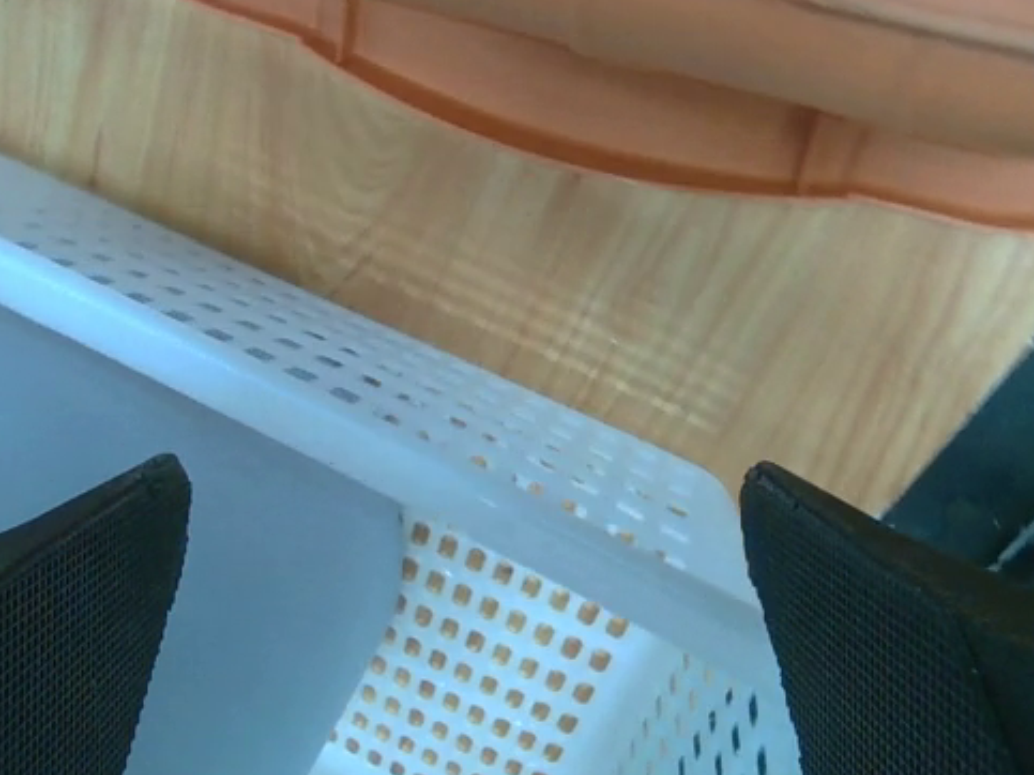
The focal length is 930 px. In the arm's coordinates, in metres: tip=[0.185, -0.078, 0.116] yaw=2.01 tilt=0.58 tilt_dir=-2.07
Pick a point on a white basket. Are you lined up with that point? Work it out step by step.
White basket: pixel (566, 724)
Where the gripper would land: (619, 273)
Offset right in the picture ≈ -0.006 m
Offset up in the picture ≈ -0.158 m
Picture right, in the arm's axes = (cos(yaw), sin(yaw)) = (cos(2.01), sin(2.01)) = (-0.425, 0.905)
Picture up, in the arm's axes = (-sin(yaw), cos(yaw)) = (-0.905, -0.425)
Move = offset right × picture right + offset up × picture up = -0.006 × (-0.425, 0.905) + (-0.158) × (-0.905, -0.425) = (0.146, 0.062) m
Target = tip + move = (0.185, -0.078) + (0.146, 0.062) = (0.331, -0.016) m
Length of the move = √(0.146² + 0.062²) = 0.159 m
Lined up (within 0.02 m)? 0.159 ≥ 0.02, so no
